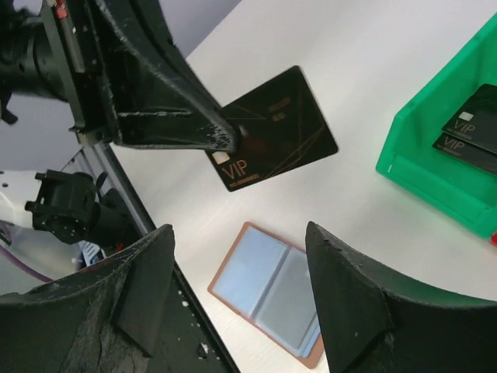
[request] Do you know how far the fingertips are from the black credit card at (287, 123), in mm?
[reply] Approximately 70 mm.
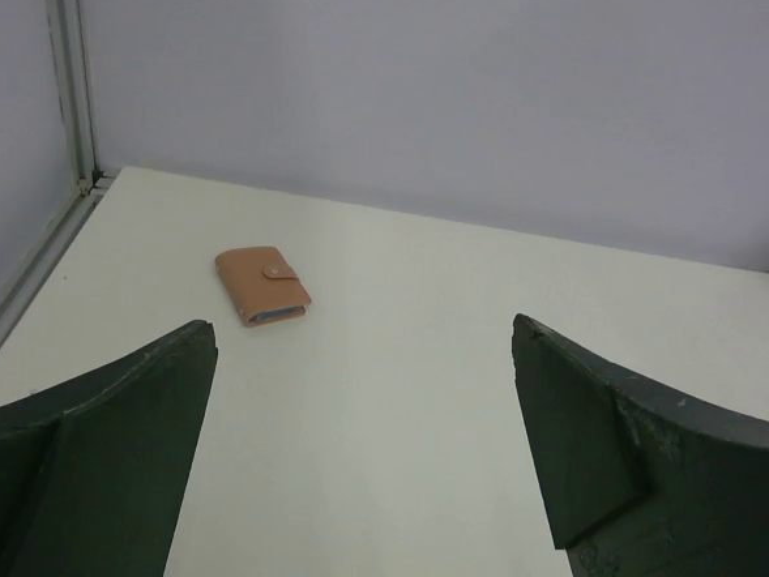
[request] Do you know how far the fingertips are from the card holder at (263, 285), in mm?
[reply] Approximately 426 mm.
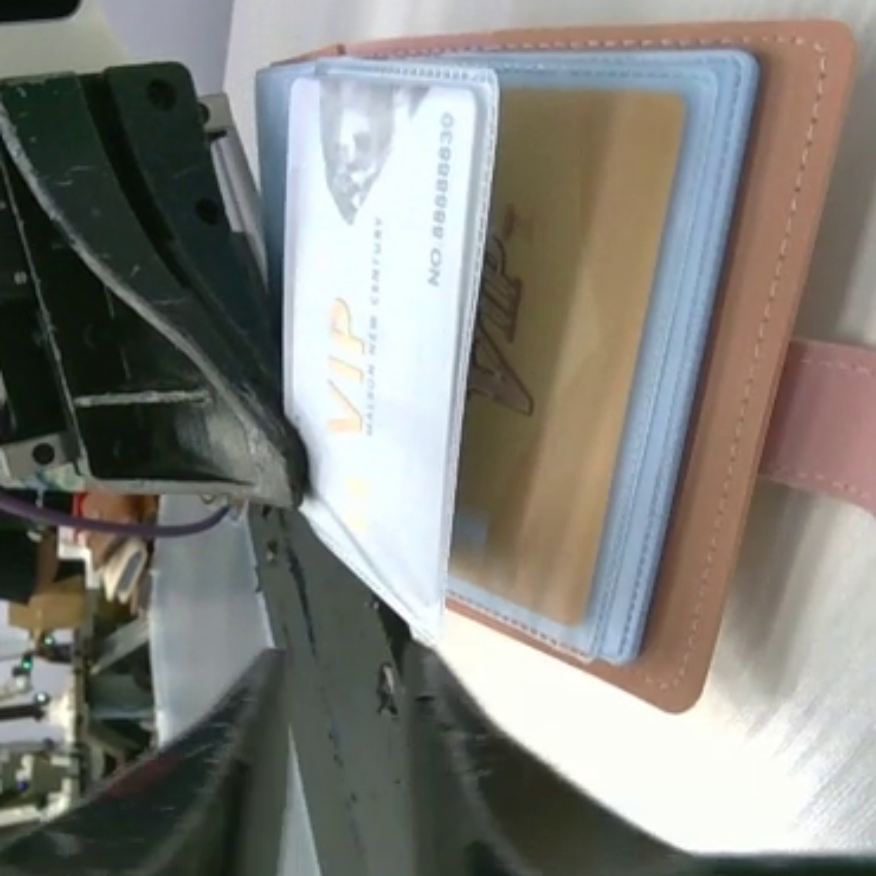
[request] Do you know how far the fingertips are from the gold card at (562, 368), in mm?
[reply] Approximately 60 mm.
